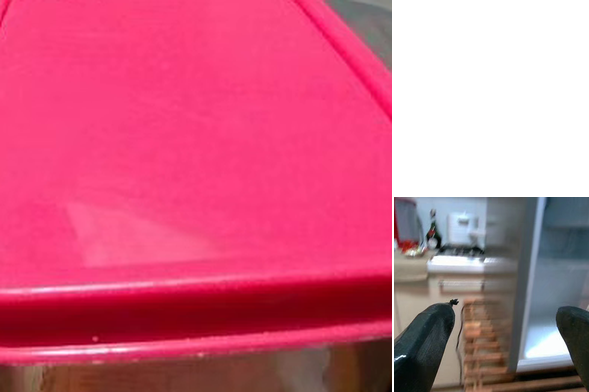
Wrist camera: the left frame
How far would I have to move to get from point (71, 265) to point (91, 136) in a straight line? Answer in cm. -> I'd say 2.2 cm.
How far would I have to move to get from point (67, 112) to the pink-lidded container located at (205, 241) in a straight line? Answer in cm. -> I'd say 2.9 cm.
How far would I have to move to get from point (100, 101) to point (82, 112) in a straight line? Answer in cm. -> I'd say 0.3 cm.
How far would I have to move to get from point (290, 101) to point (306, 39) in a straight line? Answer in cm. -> I'd say 1.9 cm.
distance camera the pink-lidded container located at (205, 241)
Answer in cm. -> Roughly 6.3 cm.
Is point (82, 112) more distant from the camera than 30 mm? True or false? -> True
